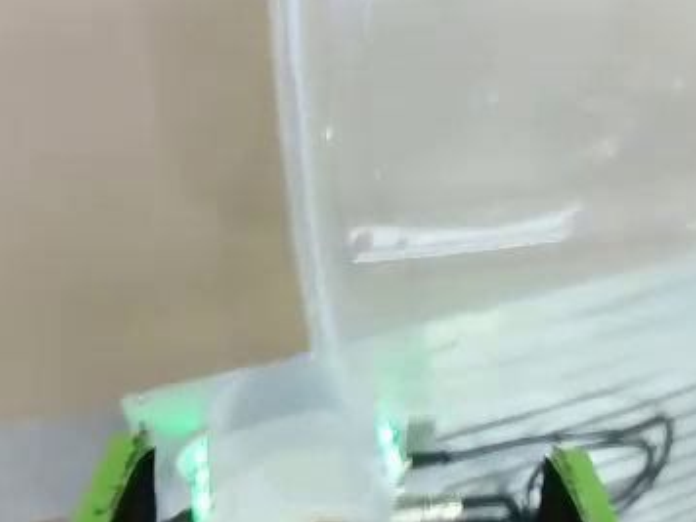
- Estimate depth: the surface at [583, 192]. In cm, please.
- 37 centimeters
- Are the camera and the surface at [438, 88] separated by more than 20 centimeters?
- Yes
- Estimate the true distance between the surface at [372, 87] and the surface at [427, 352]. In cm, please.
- 28 centimeters
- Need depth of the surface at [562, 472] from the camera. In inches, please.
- 5 inches
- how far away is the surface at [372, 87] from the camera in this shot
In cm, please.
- 33 centimeters
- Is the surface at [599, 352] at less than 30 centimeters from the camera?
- No
